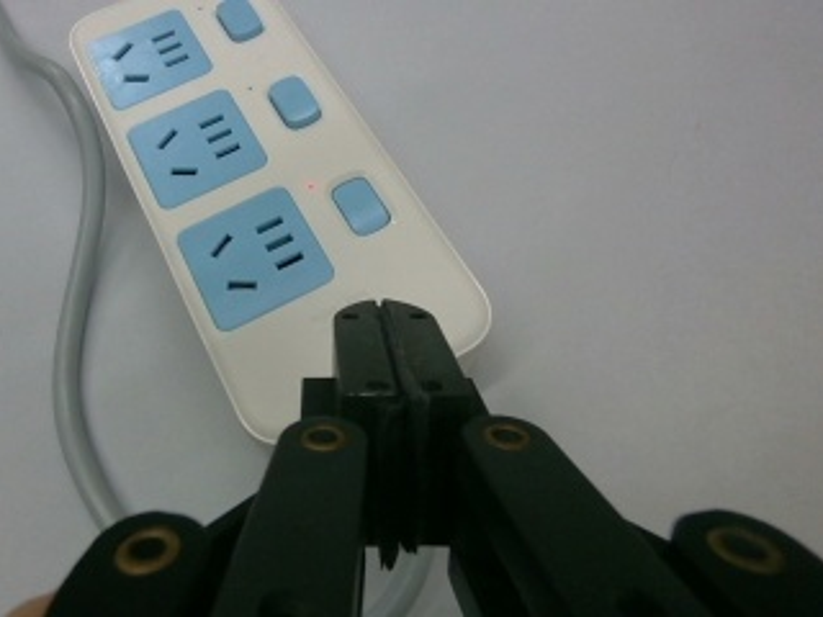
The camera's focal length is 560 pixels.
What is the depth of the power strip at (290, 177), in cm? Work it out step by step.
Actual size ~ 6.8 cm
Endpoints: (161, 238), (373, 139)
Size in pixels = sqrt((373 - 161)**2 + (238 - 139)**2) = 234 px
Distance from the camera = focal length * actual size / size in pixels = 560 * 6.8 / 234 = 16.3 cm
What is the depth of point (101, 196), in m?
0.186
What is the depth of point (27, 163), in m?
0.205
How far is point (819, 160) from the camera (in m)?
0.189
